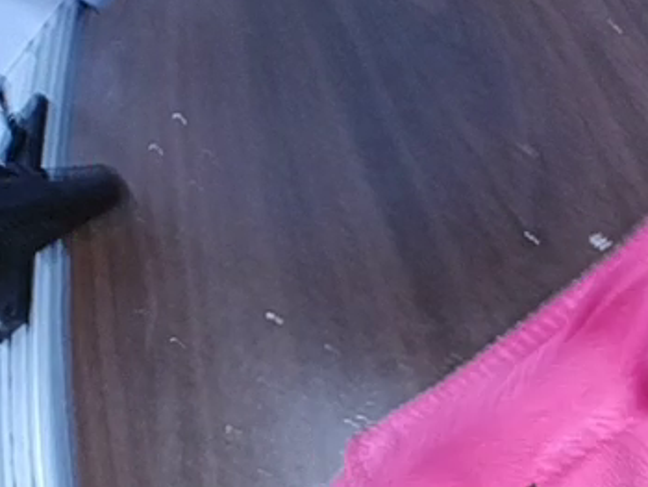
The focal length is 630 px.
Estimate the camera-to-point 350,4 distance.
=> 263 millimetres
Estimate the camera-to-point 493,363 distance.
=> 169 millimetres
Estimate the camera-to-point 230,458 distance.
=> 237 millimetres
